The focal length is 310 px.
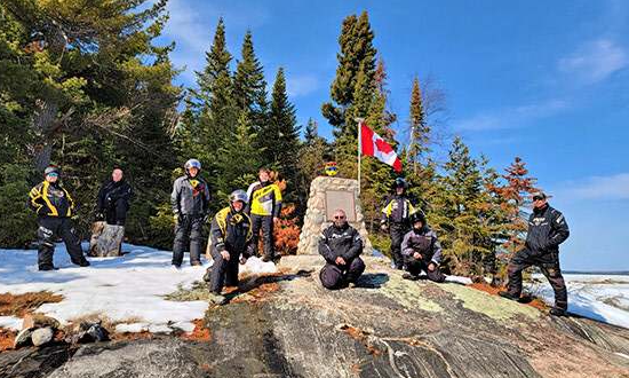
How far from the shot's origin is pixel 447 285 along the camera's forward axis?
6.67 metres

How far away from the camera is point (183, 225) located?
710 centimetres

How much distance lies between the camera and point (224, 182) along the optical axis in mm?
15514

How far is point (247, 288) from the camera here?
238 inches

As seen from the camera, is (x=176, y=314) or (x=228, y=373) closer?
(x=228, y=373)

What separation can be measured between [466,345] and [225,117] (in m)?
17.2

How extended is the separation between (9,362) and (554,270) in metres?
7.79

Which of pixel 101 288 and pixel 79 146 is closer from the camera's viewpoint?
pixel 101 288

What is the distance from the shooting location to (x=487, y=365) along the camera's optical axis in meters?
3.68

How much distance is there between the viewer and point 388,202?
840 cm

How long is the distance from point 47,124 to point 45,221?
6.54m

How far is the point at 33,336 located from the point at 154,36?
1230 centimetres

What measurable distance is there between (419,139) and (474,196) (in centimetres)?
856

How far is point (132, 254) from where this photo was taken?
8.54 metres

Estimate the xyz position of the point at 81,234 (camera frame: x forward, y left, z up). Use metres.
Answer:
(13.86, 10.30, -1.99)

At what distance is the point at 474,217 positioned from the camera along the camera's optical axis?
15.1m

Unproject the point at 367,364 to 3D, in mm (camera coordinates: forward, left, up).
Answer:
(3507, -593, -1951)

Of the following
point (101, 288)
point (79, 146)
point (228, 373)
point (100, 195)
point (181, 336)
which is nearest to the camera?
point (228, 373)

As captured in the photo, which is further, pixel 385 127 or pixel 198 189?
pixel 385 127

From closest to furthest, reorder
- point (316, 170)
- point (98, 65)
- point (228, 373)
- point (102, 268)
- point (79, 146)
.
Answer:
point (228, 373) < point (102, 268) < point (98, 65) < point (79, 146) < point (316, 170)

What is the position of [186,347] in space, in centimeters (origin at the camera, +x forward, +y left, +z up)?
(354, 143, -178)

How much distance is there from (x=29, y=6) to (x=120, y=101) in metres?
4.37

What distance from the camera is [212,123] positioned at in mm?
19154
